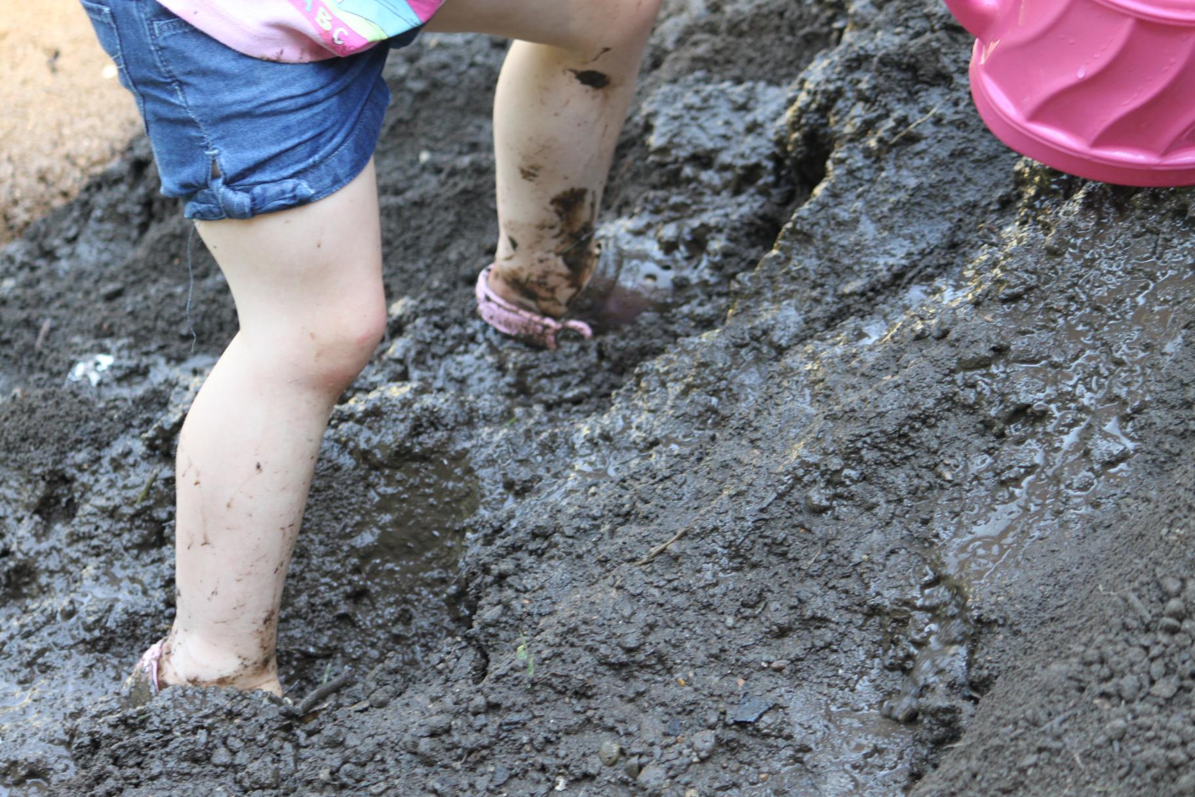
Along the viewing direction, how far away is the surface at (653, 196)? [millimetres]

1142mm.

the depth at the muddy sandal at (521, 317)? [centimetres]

106.7cm.

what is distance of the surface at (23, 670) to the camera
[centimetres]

92.9cm.

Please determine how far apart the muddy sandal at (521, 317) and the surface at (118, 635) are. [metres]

0.337m.

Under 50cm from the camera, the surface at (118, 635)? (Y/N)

N.

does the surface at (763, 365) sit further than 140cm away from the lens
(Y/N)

N.

